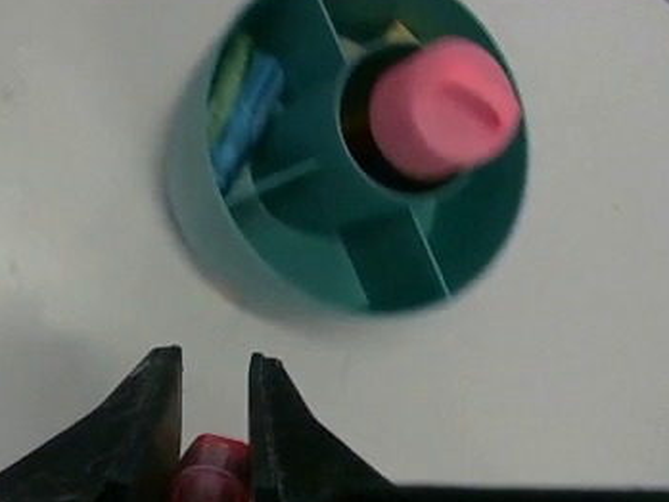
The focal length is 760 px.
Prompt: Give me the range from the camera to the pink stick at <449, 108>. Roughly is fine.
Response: 255 mm

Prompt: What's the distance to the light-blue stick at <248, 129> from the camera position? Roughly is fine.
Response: 327 mm

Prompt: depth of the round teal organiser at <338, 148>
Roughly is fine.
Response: 280 mm

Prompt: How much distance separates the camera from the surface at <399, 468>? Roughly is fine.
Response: 404 mm

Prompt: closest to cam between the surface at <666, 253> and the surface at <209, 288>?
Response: The surface at <209, 288>

